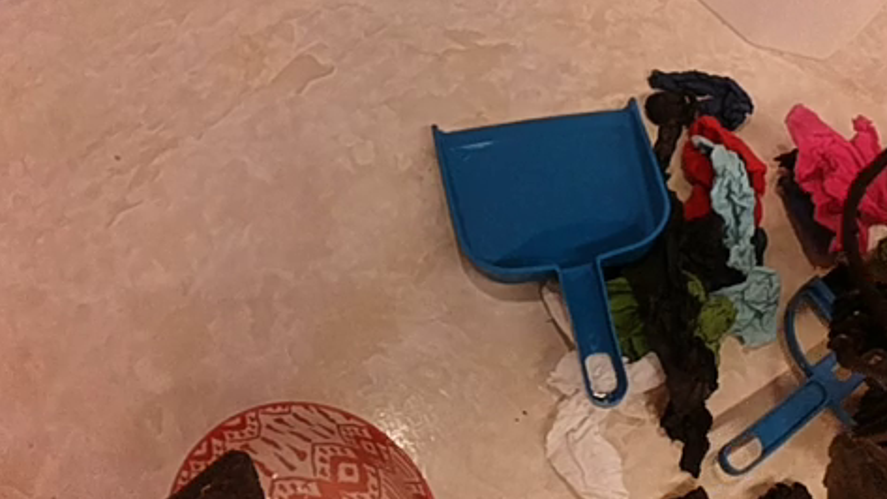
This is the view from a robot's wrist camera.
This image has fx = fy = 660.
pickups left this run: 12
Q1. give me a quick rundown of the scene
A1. A blue dustpan lies on a pale, mottled surface beside a pile of crumpled pieces in black, red, light blue, green, white and pink. Another blue item with a looped handle is partly visible at the right. A round red item with a pale pattern shows at the bottom edge.

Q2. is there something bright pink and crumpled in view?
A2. Yes, there's a crumpled bright pink piece on the right side.

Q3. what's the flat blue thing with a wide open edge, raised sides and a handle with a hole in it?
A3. a dustpan

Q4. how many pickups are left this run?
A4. There are 12 pickups left this run.

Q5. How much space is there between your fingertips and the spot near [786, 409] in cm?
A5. 27.8 centimeters

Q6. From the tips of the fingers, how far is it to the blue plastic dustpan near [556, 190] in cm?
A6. 29.3 centimeters

